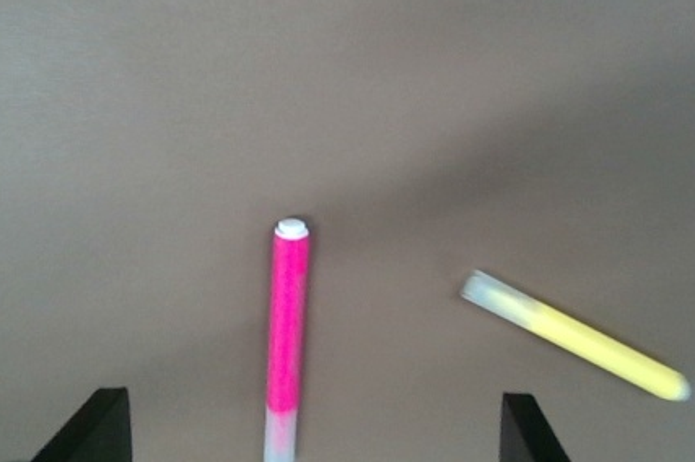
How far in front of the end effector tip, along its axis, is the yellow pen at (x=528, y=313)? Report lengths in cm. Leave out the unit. 14.1
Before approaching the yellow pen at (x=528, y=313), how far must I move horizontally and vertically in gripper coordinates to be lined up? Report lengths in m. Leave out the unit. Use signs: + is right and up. [0.093, -0.023]
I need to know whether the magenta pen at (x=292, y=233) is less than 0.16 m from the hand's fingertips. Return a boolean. True
